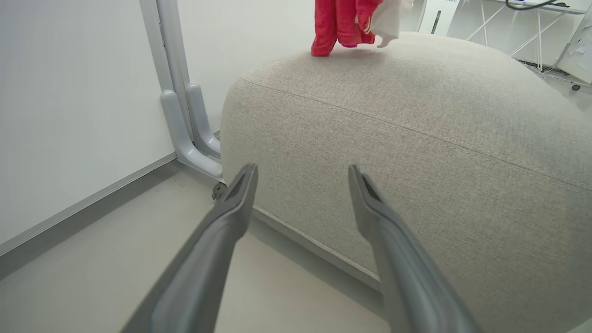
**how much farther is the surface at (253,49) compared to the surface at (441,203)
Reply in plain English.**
By about 47 cm.

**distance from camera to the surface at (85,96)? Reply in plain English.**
It's about 38 cm away.

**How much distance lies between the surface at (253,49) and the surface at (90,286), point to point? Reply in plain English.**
69 cm or so.

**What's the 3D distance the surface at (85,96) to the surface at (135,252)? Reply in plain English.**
Just about 30 cm.

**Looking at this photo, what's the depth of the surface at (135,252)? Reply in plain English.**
Approximately 43 cm.

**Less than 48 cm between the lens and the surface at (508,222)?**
Yep

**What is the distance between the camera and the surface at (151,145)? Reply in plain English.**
I'd say 52 cm.

